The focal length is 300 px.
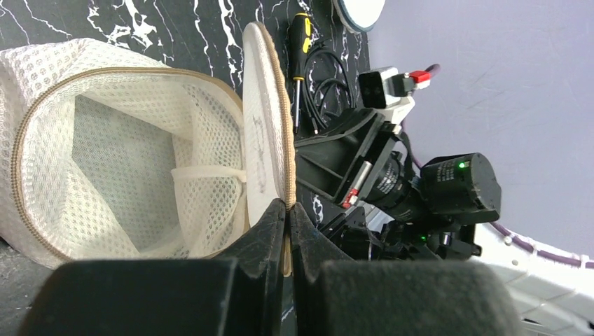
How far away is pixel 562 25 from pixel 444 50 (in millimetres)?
177

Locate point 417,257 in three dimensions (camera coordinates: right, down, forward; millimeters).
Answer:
(147, 101, 353)

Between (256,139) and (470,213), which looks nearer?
(256,139)

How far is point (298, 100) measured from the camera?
40.7cm

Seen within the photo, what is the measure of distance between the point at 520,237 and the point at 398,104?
22.1cm

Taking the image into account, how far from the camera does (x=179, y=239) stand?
23.8 centimetres

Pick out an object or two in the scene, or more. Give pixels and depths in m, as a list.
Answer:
- yellow-handled screwdriver [301,28]: 0.387 m

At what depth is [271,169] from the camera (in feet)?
0.468

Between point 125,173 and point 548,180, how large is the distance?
0.702 m

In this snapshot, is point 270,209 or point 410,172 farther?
point 410,172

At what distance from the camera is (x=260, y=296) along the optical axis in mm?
48

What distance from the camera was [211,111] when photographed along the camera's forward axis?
0.223 m

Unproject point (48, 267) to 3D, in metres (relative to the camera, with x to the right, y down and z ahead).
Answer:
(-0.153, 0.061, 0.188)

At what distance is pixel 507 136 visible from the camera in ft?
1.914

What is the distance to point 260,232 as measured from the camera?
0.101 metres

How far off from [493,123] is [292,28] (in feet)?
1.486

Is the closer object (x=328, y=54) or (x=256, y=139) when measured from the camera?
(x=256, y=139)

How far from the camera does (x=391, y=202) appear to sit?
0.321 metres
